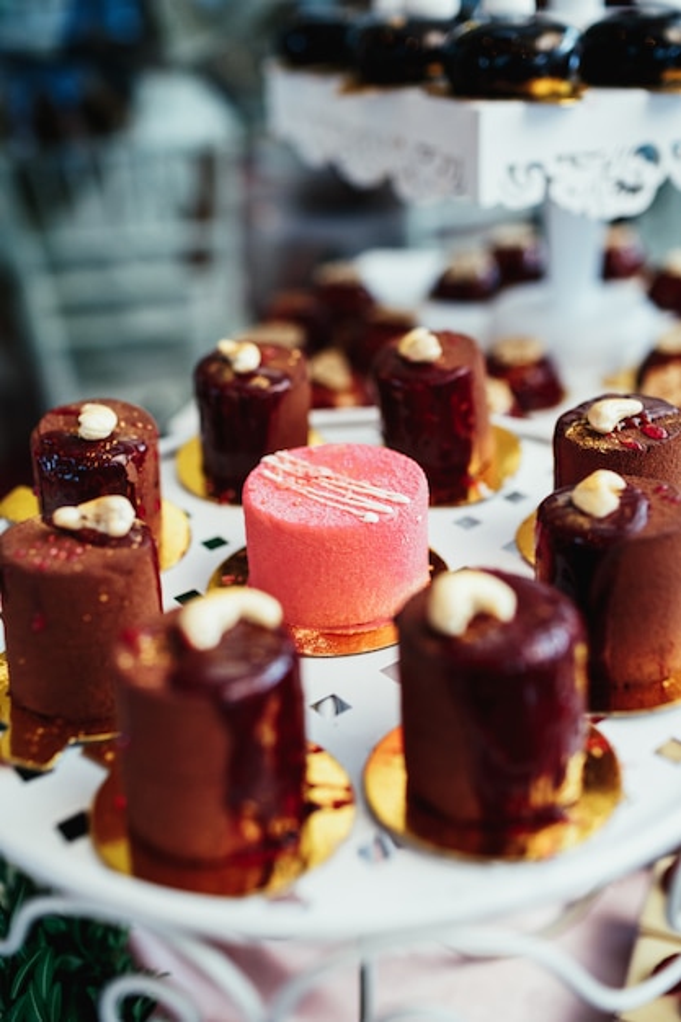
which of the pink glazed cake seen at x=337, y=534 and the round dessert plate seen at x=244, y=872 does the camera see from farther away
The pink glazed cake is deeper.
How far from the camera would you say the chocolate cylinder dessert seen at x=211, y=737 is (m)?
Roughly 0.446 m.
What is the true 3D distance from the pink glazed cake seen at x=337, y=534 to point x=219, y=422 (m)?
Just about 0.117 m.
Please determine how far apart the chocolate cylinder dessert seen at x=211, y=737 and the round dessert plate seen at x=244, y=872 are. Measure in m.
Close to 0.041 m.
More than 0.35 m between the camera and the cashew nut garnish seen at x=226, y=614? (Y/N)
Y
